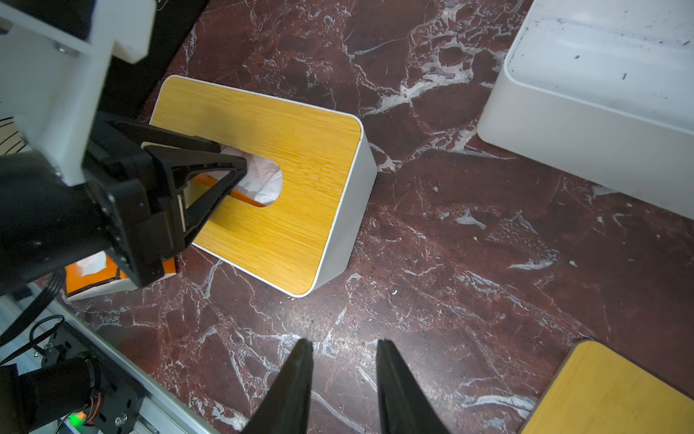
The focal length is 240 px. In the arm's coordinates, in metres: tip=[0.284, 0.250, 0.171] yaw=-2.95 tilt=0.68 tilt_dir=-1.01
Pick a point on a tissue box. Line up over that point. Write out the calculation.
Tissue box: pixel (290, 240)
Where the gripper would land: (386, 294)
Gap right in the picture ≈ -0.059 m
Gap up in the picture ≈ 0.045 m
Picture right, in the arm's axes = (cos(yaw), sin(yaw)) = (cos(-2.95), sin(-2.95)) = (-0.982, -0.190)
Picture up, in the arm's axes = (-sin(yaw), cos(yaw)) = (0.190, -0.982)
Move = gap right · picture right + gap up · picture up = -0.059 · (-0.982, -0.190) + 0.045 · (0.190, -0.982) = (0.066, -0.033) m
Goal = tip + move = (0.284, 0.250) + (0.066, -0.033) = (0.350, 0.217) m
Length of the move = √(0.066² + (-0.033)²) = 0.074 m
Already lined up (within 0.02 m)? 0.074 ≥ 0.02, so no
